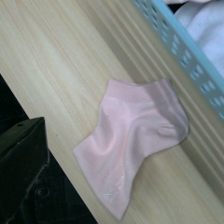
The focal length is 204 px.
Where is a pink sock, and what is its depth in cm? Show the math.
Location: (132, 134)
Endpoints: (88, 183), (169, 81)
Size in pixels = sqrt((169 - 88)^2 + (183 - 81)^2) = 130 px
True size ≈ 13.8 cm
Distance from the camera = focal length * true size / size in pixels = 204 * 13.8 / 130 = 21.7 cm
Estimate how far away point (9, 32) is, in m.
0.237
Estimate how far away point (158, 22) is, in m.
0.165
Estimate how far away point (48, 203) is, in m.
0.267
